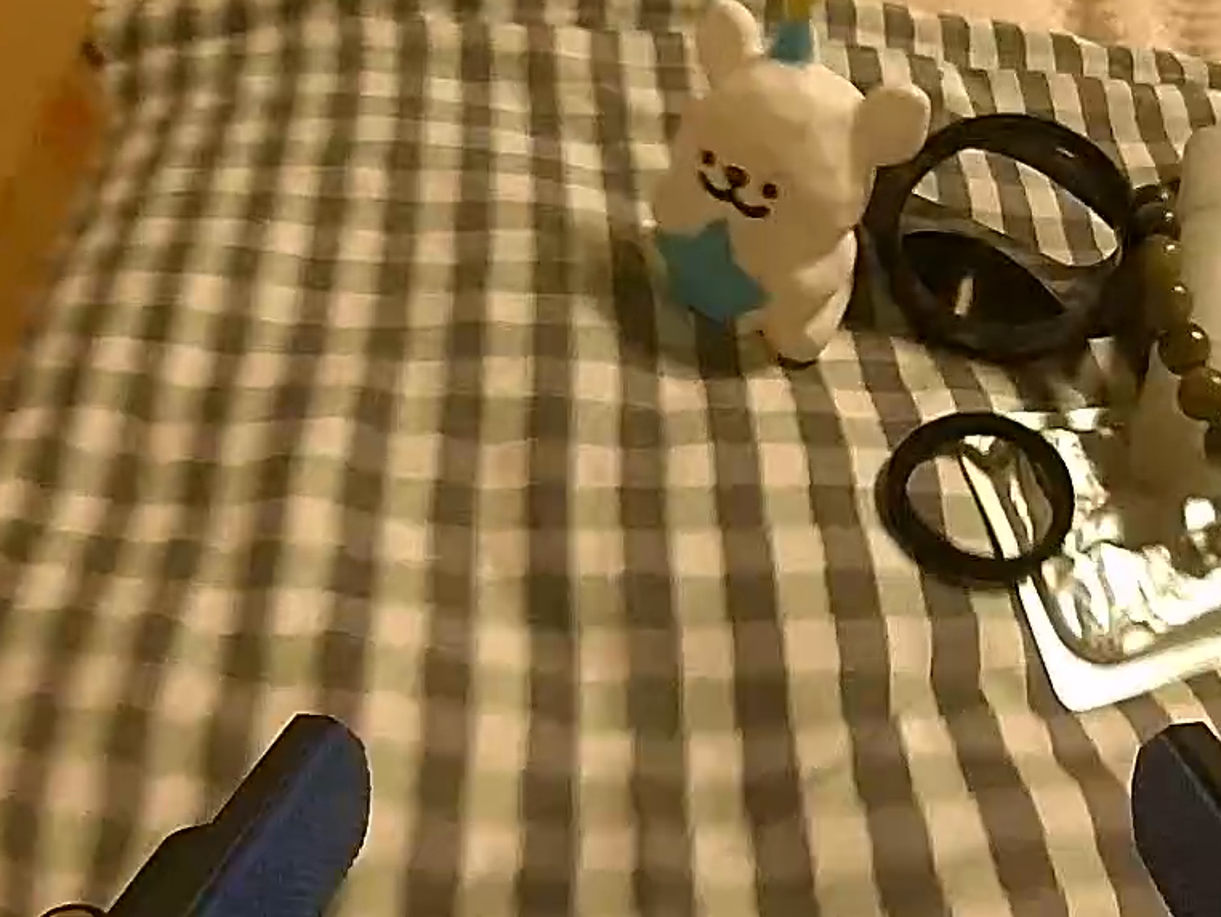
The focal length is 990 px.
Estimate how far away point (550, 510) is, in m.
0.188
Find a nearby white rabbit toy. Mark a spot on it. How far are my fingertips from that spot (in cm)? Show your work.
Where the fingertips would meet: pixel (746, 701), depth ≈ 13.1 cm
Nearby white rabbit toy: pixel (776, 215), depth ≈ 19.8 cm
Ahead = object depth - fingertip depth = 19.8 - 13.1 = 6.7 cm
Right of the fingertips ≈ 0.6 cm
Down from the fingertips ≈ -8.2 cm
Straight-line distance = sqrt(ahead^2 + right^2 + down^2) = sqrt(6.7^2 + 0.6^2 + (-8.2)^2) = 10.6 cm
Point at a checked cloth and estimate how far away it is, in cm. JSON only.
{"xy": [544, 640], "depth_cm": 17.2}
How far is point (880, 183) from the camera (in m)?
0.232
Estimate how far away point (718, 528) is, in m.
0.192
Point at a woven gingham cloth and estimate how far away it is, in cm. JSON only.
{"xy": [527, 512], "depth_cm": 18.6}
